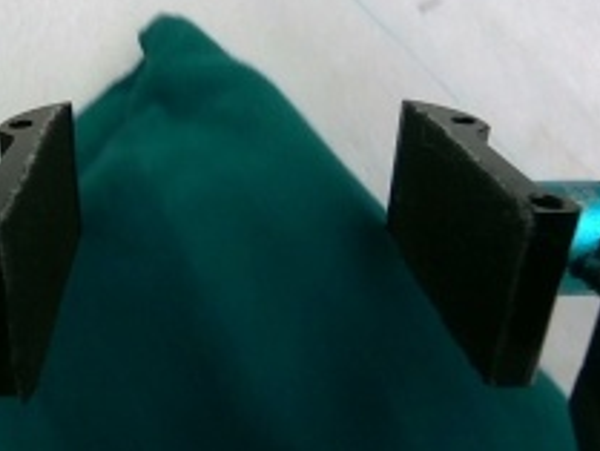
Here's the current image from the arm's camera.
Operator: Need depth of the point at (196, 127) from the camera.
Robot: Maybe 5.0 inches.
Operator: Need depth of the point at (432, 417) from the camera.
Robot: Maybe 4.1 inches.
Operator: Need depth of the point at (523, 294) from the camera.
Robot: Maybe 3.2 inches.
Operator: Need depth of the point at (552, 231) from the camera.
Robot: Maybe 3.1 inches.
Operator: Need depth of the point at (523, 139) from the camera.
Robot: Maybe 5.3 inches.
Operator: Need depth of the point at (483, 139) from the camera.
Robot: Maybe 3.9 inches.
